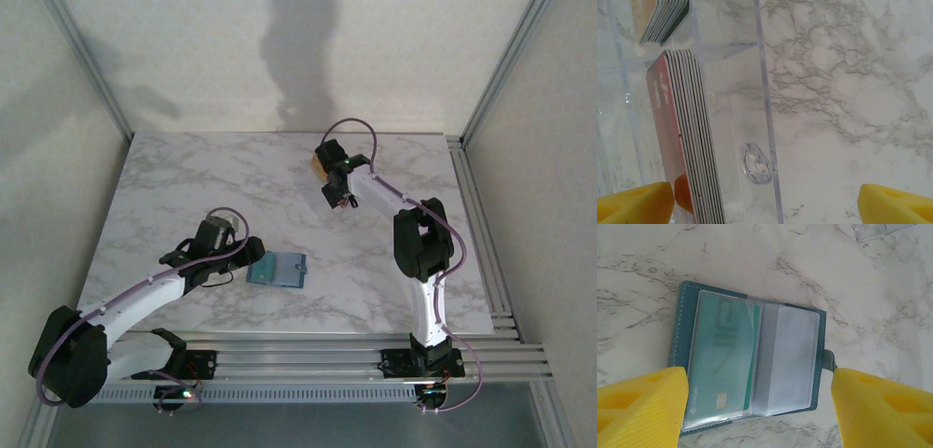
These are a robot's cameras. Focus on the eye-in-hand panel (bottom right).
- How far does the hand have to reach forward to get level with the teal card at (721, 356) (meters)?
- 0.056 meters
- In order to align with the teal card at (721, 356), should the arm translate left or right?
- left
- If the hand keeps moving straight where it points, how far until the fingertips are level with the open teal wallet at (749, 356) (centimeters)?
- 6.6 centimeters
